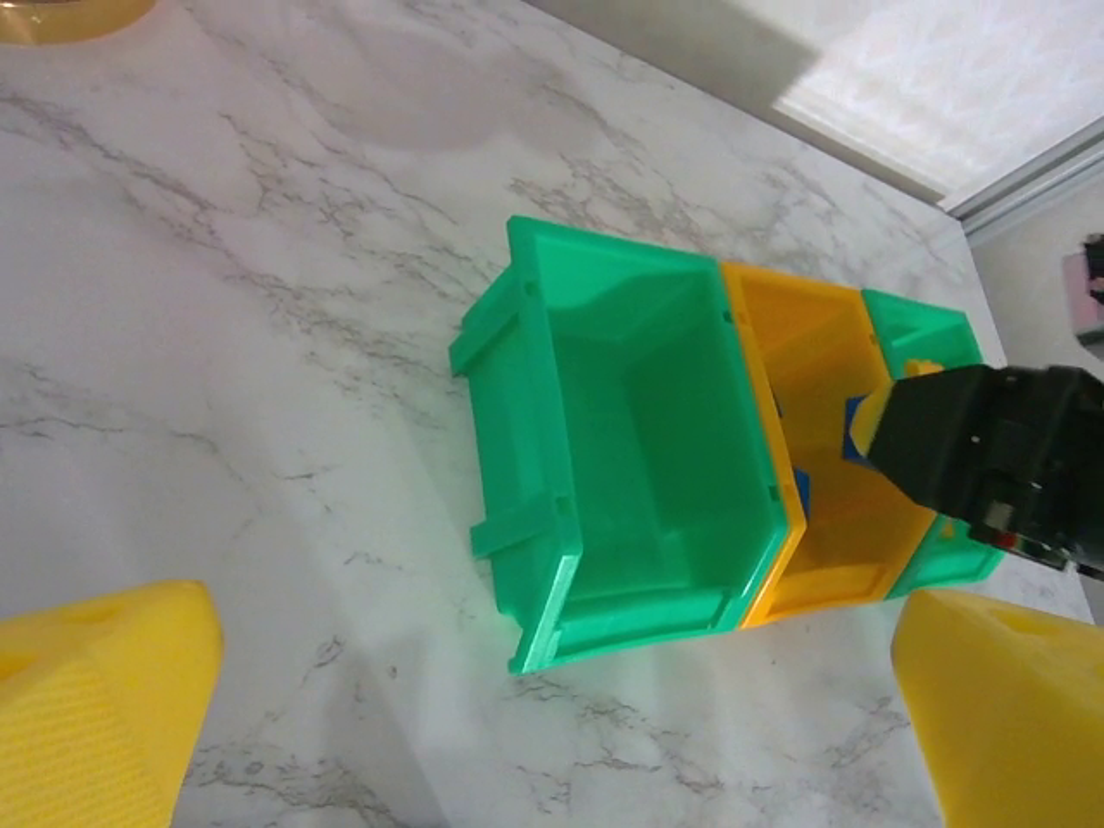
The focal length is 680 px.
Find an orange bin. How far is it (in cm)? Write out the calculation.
Position in the image: (806, 328)
Edge pixels: (822, 283), (840, 605)
Size in the image = √((840 - 822)² + (605 - 283)²) = 323 px
Actual size ≈ 18.0 cm
Depth = focal length · actual size / size in the image = 680 · 18.0 / 323 = 37.9 cm
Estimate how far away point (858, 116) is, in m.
0.627
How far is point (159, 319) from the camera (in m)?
0.270
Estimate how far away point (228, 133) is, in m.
0.315
